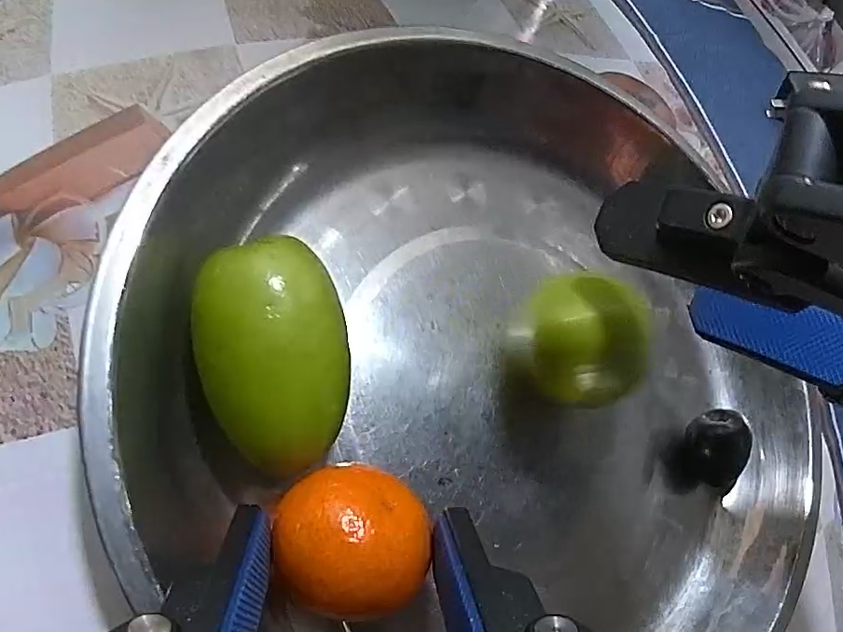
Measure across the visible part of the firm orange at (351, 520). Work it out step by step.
Real size ≈ 3.4 cm
Edges: (351, 464), (351, 620)
Size in pixels = 620 - 464 = 156 px
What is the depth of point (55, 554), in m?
0.13
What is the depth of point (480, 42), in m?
0.17
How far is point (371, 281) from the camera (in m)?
0.17
